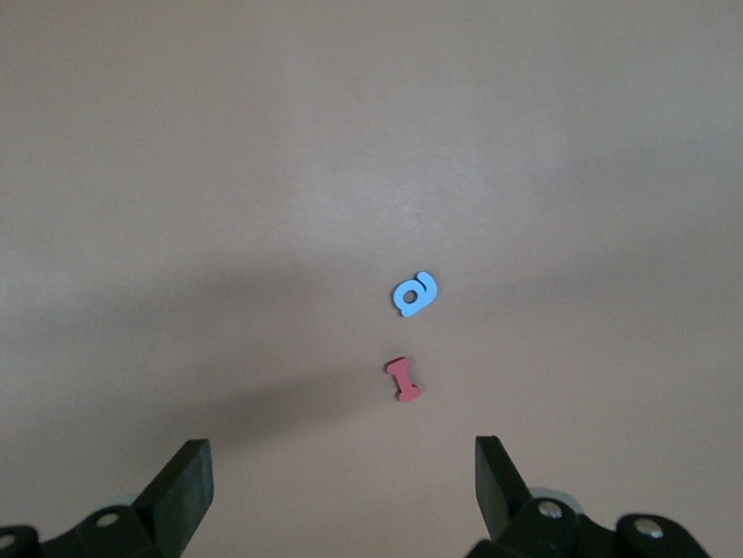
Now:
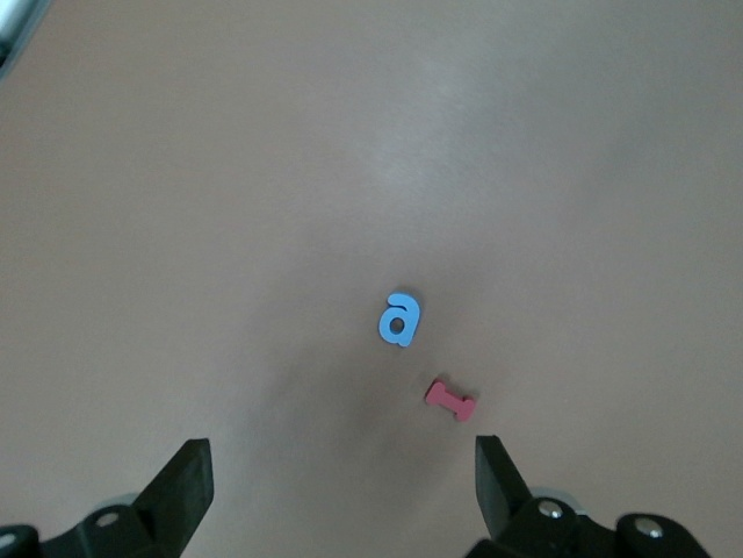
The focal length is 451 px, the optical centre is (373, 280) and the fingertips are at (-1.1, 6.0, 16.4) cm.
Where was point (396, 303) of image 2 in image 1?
[418, 278]
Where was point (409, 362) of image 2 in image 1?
[397, 332]
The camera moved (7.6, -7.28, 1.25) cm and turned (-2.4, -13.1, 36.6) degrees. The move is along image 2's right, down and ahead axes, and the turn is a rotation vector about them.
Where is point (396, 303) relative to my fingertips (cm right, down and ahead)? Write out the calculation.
Match in image 1: (418, 278)
Lens distortion: small
Without the rotation = (418, 278) rotated by (2.4, 13.1, -36.6) degrees = (503, 199)
Disparity in x = 503 − 396 = 107 px
Pixels from centre = 503 − 373 = 130 px
Depth = (focal length × move right − pixels from centre × move ahead) ÷ disparity = (451 × 7.6 − 130 × 1.25) ÷ 107 = (3427.6 − 162.5) ÷ 107 = 3265.1 ÷ 107 = 30.5 cm
Right of the camera = (x − centre x) × depth ÷ focal length = (396 − 373) × 30.5 ÷ 451 = 1.6 cm
Down from the camera = (y − centre y) × depth ÷ focal length = (303 − 280) × 30.5 ÷ 451 = 1.6 cm
Offset = (right, down, depth) − fingertips = (1.6, 1.6, 30.5) − (-1.1, 6.0, 16.4) = (2.7, -4.4, 14.1) cm
Is that point where the fingertips would close? no
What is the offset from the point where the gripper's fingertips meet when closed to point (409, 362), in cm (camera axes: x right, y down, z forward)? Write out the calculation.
Match in image 1: (397, 332)
Lens distortion: small
Without the rotation = (397, 332) rotated by (2.4, 13.1, -36.6) degrees = (518, 258)
Disparity in x = 518 − 409 = 109 px
Pixels from centre = 518 − 373 = 145 px
Depth = (focal length × move right − pixels from centre × move ahead) ÷ disparity = (451 × 7.6 − 145 × 1.25) ÷ 109 = (3427.6 − 181.25) ÷ 109 = 3246.35 ÷ 109 = 29.8 cm
Right of the camera = (x − centre x) × depth ÷ focal length = (409 − 373) × 29.8 ÷ 451 = 2.4 cm
Down from the camera = (y − centre y) × depth ÷ focal length = (362 − 280) × 29.8 ÷ 451 = 5.4 cm
Offset = (right, down, depth) − fingertips = (2.4, 5.4, 29.8) − (-1.1, 6.0, 16.4) = (3.5, -0.6, 13.4) cm
Is that point where the fingertips would close? no
